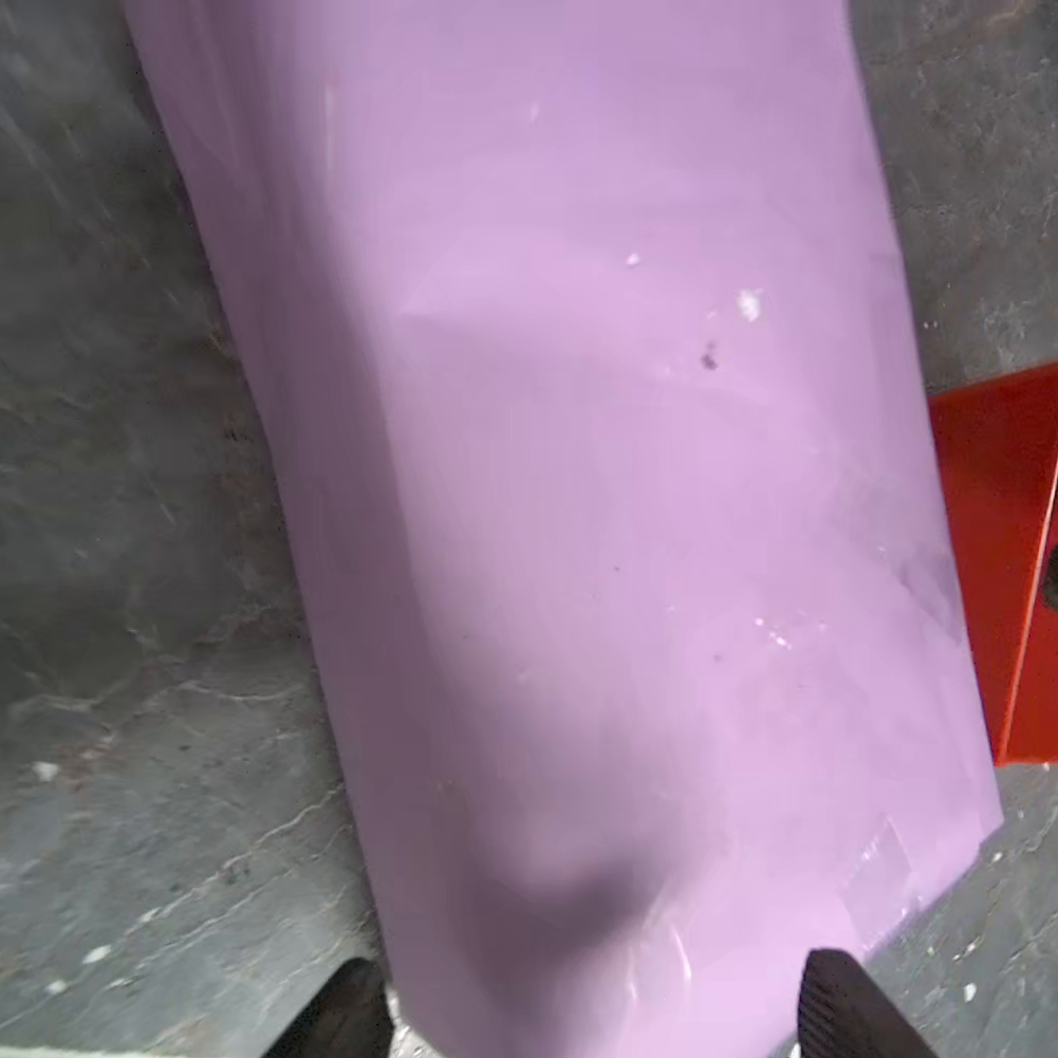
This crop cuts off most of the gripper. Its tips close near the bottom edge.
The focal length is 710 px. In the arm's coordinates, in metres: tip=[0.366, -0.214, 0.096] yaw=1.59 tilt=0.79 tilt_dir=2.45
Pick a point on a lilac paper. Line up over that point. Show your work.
Lilac paper: at (545, 222)
Where the gripper would land: (551, 985)
Error right in the image ~ -0.005 m
Error up in the image ~ 0.103 m
Image right, in the arm's axes = (cos(yaw), sin(yaw)) = (cos(1.59), sin(1.59)) = (-0.019, 1.000)
Image up, in the arm's axes = (-sin(yaw), cos(yaw)) = (-1.000, -0.019)
Move = error right * image right + error up * image up = -0.005 * (-0.019, 1.000) + 0.103 * (-1.000, -0.019) = (-0.103, -0.007) m
New position = tip + move = (0.366, -0.214) + (-0.103, -0.007) = (0.263, -0.221) m
Length of the move = sqrt((-0.103)**2 + (-0.007)**2) = 0.103 m
Already lined up (within 0.02 m)? 0.103 >= 0.02, so no
